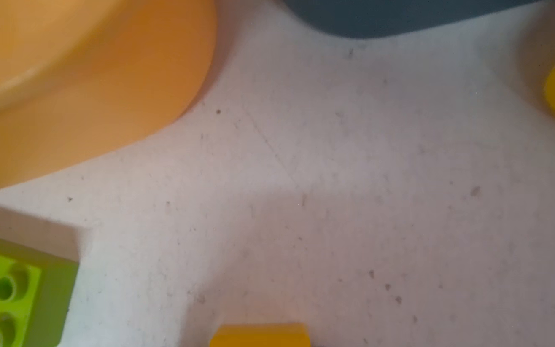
Prompt: what's the real distance the spot at x=327, y=143 to the spot at x=386, y=332
(Unit: metres) Tell me briefly.
Response: Roughly 0.065 m.

Prompt: How far into the scene is the spot at x=188, y=276, counting from the camera, in metres? Tell me briefly.
Response: Around 0.101 m.

Prompt: Is the spot at x=104, y=335 nearer than 0.066 m to the camera or not? Answer yes or no.
Response: No

Prompt: So how far away from us is the spot at x=31, y=340 in this picture, in metres? Tell me briefly.
Response: I'd say 0.082 m.

Prompt: Is the camera more than 0.045 m away from the spot at x=552, y=277? Answer yes or no.
Response: Yes

